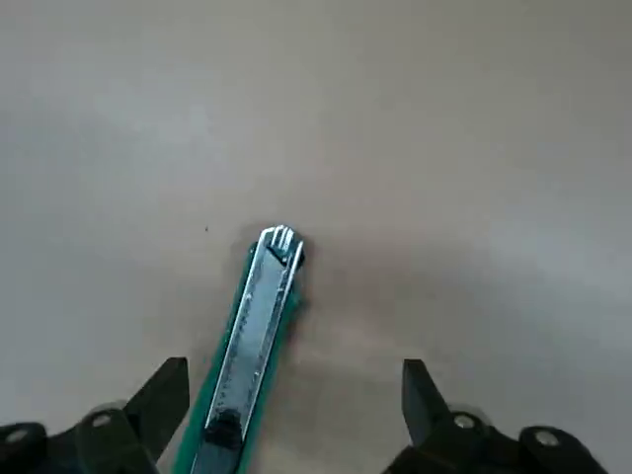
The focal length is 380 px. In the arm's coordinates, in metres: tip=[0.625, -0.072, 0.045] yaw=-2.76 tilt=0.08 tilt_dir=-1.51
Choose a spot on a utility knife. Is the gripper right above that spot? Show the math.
Utility knife: at (253, 341)
Going straight down, the gripper lands at: (301, 336)
Error right in the image ≈ -0.023 m
Error up in the image ≈ 0.003 m
Image right, in the arm's axes = (cos(yaw), sin(yaw)) = (cos(-2.76), sin(-2.76)) = (-0.928, -0.372)
Image up, in the arm's axes = (-sin(yaw), cos(yaw)) = (0.372, -0.928)
Move = error right × image right + error up × image up = -0.023 × (-0.928, -0.372) + 0.003 × (0.372, -0.928) = (0.022, 0.006) m
Goal = tip + move = (0.625, -0.072) + (0.022, 0.006) = (0.647, -0.066) m
Distance to move = √(0.022² + 0.006²) = 0.023 m
Lined up (within 0.02 m)? 0.023 ≥ 0.02, so no
